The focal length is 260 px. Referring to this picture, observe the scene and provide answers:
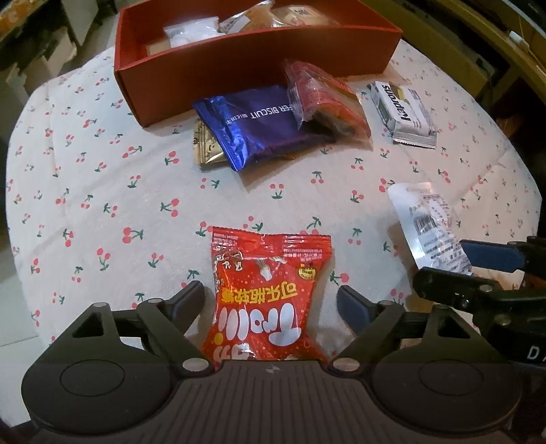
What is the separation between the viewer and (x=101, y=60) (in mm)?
230

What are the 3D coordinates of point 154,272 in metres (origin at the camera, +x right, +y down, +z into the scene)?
(-0.080, 0.027, 0.159)

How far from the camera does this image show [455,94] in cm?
26.4

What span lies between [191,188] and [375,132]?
172mm

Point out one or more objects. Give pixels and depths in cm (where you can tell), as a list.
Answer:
- gold packet [204,147]: 18.4 cm
- blue wafer biscuit pack [259,123]: 18.0 cm
- clear red-wrapped snack [324,99]
- red Trolli candy bag [266,297]: 13.8 cm
- red box [239,65]: 18.0 cm

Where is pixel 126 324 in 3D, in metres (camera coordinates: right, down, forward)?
(-0.056, 0.036, 0.082)

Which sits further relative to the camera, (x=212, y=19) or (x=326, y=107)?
(x=212, y=19)

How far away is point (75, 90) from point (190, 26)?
164 millimetres

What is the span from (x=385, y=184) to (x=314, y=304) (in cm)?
11.4

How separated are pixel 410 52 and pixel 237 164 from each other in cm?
36.5

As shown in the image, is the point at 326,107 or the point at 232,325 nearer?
the point at 232,325

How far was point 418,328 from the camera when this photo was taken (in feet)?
0.28

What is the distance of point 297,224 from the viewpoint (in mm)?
178

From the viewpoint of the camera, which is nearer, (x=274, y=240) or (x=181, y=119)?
(x=274, y=240)

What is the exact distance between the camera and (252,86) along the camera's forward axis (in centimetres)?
20.9

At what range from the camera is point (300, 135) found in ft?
0.61

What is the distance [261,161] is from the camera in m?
0.19

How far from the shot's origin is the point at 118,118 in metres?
0.20
